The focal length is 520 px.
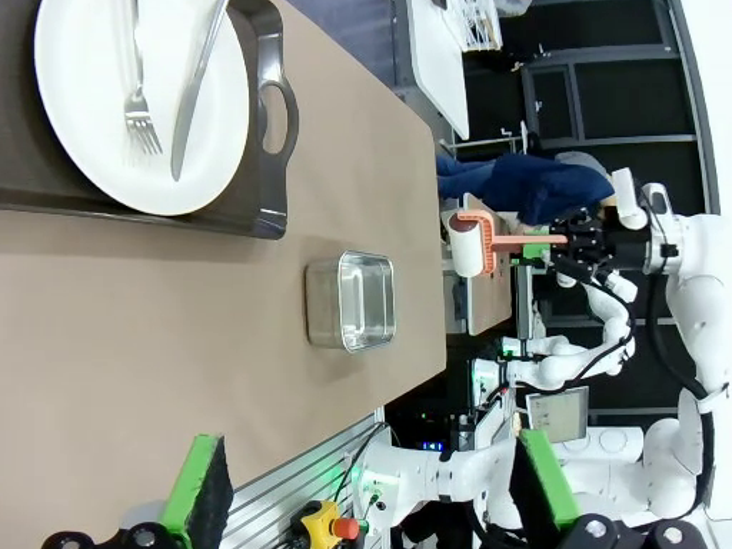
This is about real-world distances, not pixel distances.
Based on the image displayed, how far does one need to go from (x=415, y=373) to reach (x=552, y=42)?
4.375 metres

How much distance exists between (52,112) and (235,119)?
218mm

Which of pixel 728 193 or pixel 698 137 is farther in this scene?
pixel 698 137

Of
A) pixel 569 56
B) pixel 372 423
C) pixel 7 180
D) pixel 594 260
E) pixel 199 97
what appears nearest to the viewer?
pixel 7 180

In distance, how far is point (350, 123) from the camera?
2.651 feet

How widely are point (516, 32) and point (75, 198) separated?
4.954 metres

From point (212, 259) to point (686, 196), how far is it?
4502 mm

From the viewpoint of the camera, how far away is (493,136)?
4670mm

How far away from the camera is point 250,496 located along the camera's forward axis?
73.8cm

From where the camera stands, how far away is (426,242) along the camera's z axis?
1.147m

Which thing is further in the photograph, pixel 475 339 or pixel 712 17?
pixel 712 17

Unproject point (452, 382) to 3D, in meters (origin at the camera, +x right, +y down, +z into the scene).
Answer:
(0.352, 0.436, 2.058)

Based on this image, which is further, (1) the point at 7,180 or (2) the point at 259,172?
(2) the point at 259,172

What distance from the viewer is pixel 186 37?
0.433 meters

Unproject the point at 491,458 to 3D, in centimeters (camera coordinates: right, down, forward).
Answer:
(26.7, 38.8, 103.5)

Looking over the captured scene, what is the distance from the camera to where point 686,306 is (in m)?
0.632

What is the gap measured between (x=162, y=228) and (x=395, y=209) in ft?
1.963

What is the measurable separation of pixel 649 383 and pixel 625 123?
232.5 centimetres

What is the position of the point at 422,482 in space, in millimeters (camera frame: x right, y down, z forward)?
(121, 442, 1043)

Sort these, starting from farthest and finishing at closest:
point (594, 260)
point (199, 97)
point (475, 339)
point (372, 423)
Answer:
point (475, 339), point (372, 423), point (594, 260), point (199, 97)

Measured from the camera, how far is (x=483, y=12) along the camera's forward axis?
204.3 cm

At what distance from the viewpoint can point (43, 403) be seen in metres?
0.304

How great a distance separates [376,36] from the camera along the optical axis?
315.5 centimetres
